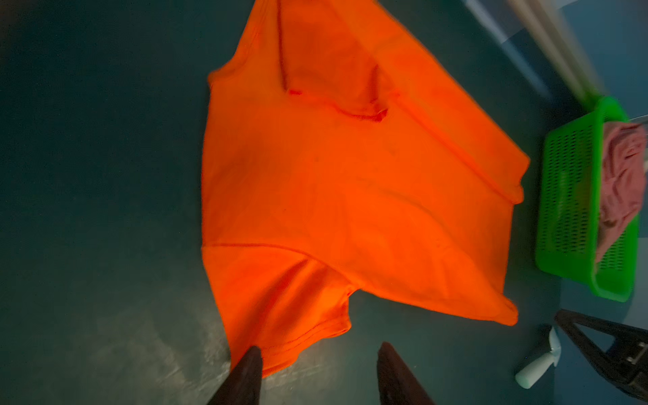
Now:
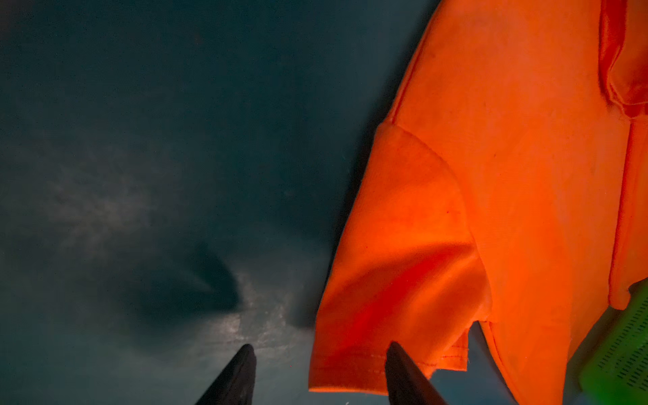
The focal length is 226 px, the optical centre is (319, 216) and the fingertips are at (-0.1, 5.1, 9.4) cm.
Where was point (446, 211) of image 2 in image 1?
[269, 256]
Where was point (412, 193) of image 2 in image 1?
[236, 264]
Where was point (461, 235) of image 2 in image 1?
[294, 259]
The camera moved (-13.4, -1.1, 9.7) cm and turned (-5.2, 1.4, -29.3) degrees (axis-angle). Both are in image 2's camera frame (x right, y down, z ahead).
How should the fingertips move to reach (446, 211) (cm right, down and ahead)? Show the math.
Same point in image 1: (269, 256)
Lens distortion: small
Without the rotation = (269, 256) rotated by (5.2, -1.4, 29.3) degrees = (256, 205)
Shift in x = 256 - 446 = -190 px
Pixels from centre = 256 - 319 = -63 px
Depth = (focal length × move right - pixels from centre × move ahead) / shift = (226 × (-13.4) - (-63) × 9.7) / (-190) = (-3028.4 - (-611.1)) / (-190) = -2417.3 / (-190) = 12.7 cm
Right of the camera = (x - centre x) × depth / focal length = (446 - 319) × 12.7 / 226 = 7.1 cm
Down from the camera = (y - centre y) × depth / focal length = (211 - 216) × 12.7 / 226 = -0.3 cm
Offset = (right, down, depth) - fingertips = (7.1, -0.3, 12.7) - (-0.1, 5.1, 9.4) = (7.2, -5.4, 3.3) cm
Between the fingers? no
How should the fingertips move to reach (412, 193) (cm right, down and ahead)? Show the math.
Same point in image 1: (236, 264)
Lens distortion: small
Without the rotation = (236, 264) rotated by (5.2, -1.4, 29.3) degrees = (223, 196)
Shift in x = 223 - 412 = -189 px
Pixels from centre = 223 - 319 = -96 px
Depth = (focal length × move right - pixels from centre × move ahead) / shift = (226 × (-13.4) - (-96) × 9.7) / (-189) = (-3028.4 - (-931.2)) / (-189) = -2097.2 / (-189) = 11.1 cm
Right of the camera = (x - centre x) × depth / focal length = (412 - 319) × 11.1 / 226 = 4.6 cm
Down from the camera = (y - centre y) × depth / focal length = (193 - 216) × 11.1 / 226 = -1.1 cm
Offset = (right, down, depth) - fingertips = (4.6, -1.1, 11.1) - (-0.1, 5.1, 9.4) = (4.7, -6.2, 1.7) cm
Between the fingers? no
